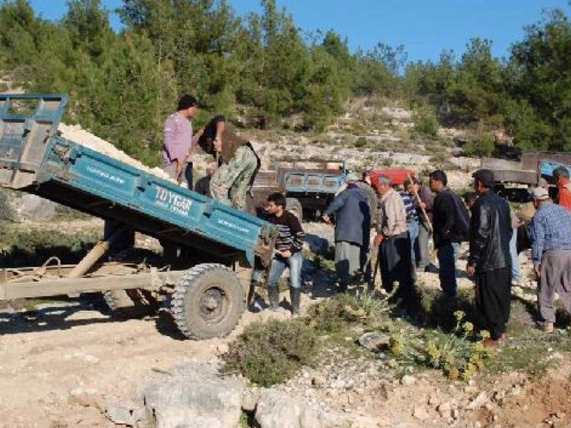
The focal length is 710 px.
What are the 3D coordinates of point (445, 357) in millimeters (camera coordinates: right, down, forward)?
(1504, 1353, 6661)

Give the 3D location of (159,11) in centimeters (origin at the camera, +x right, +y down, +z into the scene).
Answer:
(-557, -894, 3176)

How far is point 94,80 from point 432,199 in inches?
442

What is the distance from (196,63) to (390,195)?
22759 millimetres

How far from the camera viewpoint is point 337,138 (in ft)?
127

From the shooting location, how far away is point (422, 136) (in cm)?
4257

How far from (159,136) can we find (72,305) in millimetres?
9425

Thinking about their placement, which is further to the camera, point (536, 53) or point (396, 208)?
point (536, 53)

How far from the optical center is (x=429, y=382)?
6431mm

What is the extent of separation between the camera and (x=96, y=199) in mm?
6762

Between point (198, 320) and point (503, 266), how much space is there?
123 inches

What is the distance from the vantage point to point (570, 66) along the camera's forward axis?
29232 mm

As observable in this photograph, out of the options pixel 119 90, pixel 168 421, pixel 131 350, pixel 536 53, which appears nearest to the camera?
pixel 168 421

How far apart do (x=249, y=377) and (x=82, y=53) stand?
2995cm

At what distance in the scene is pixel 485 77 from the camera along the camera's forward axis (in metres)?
41.6

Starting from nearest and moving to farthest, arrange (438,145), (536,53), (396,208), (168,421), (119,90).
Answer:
(168,421)
(396,208)
(119,90)
(536,53)
(438,145)

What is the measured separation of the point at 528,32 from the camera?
31411mm

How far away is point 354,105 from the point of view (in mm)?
56987

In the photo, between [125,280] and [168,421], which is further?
[125,280]

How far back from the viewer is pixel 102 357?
6732 millimetres

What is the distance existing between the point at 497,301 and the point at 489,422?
5.30ft

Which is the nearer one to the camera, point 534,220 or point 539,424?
point 539,424

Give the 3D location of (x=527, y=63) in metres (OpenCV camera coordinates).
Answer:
(10.84, -6.72, 31.73)
